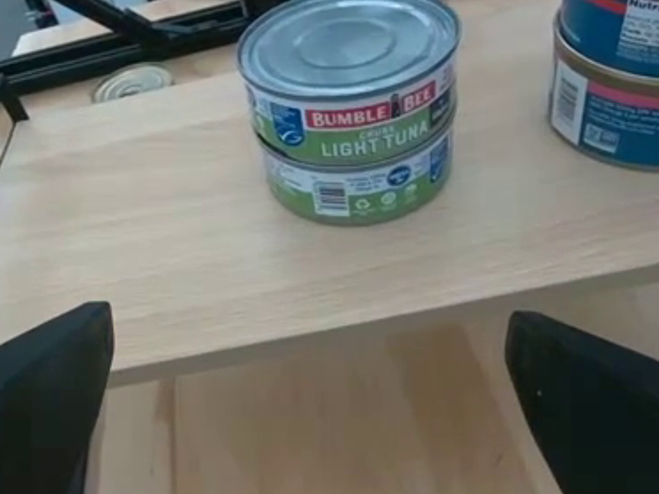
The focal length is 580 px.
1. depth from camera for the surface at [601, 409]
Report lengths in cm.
Around 8.8 cm.
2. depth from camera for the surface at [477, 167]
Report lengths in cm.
Around 25.6 cm.
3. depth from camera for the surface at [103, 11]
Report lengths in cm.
Around 61.5 cm.
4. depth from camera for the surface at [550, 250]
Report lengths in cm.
Around 22.3 cm.
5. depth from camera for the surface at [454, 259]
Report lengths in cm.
Around 22.4 cm.
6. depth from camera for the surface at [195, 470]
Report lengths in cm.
Around 32.9 cm.
